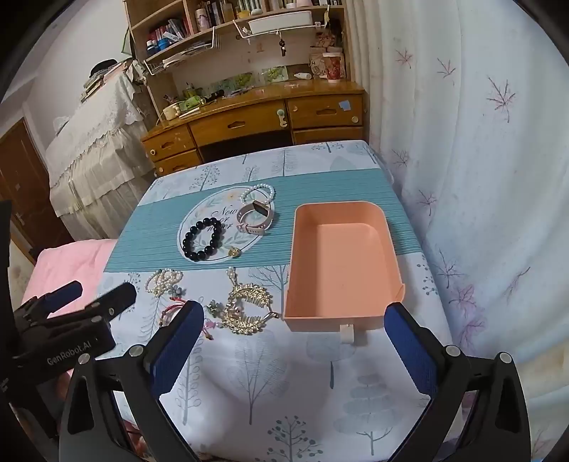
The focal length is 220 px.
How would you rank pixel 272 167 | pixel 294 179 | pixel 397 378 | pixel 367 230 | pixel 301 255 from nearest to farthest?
pixel 397 378 → pixel 301 255 → pixel 367 230 → pixel 294 179 → pixel 272 167

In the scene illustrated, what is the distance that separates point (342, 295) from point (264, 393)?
0.515ft

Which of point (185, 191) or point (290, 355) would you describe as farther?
point (185, 191)

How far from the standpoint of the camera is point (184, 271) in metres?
0.337

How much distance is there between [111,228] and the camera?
1261mm

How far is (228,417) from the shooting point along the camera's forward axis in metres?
0.189

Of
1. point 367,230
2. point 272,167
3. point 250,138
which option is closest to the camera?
point 367,230

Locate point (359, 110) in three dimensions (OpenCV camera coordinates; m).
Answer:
(0.290, -0.597, 0.806)

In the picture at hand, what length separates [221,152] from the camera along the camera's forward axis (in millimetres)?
1015

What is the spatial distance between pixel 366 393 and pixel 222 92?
1.537 meters

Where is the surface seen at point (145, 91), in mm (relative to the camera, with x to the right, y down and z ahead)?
(-940, -964, 871)

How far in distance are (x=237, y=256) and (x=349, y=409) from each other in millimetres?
269

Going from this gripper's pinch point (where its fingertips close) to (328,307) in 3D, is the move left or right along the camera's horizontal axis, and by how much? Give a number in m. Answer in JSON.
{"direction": "right", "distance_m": 0.041}

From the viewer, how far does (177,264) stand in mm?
351

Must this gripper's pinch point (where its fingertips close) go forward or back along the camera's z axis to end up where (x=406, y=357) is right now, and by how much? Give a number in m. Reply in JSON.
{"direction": "back", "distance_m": 0.050}

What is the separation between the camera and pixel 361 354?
0.219m

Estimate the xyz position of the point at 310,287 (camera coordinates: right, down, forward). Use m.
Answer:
(0.022, 0.057, 0.281)

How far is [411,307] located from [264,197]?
0.326 meters

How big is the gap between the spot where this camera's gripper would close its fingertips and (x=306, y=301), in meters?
0.146

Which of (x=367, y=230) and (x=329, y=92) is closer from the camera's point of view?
(x=367, y=230)

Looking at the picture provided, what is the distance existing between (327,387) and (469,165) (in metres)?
0.377

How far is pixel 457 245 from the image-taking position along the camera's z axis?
0.336 m

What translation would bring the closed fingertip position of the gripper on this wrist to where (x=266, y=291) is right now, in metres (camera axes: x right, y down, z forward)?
(-0.039, 0.027, 0.163)

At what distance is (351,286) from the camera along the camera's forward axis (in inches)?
10.86

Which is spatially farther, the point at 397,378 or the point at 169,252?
the point at 169,252

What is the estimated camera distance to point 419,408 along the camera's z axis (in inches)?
6.33

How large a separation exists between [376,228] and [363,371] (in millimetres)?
209
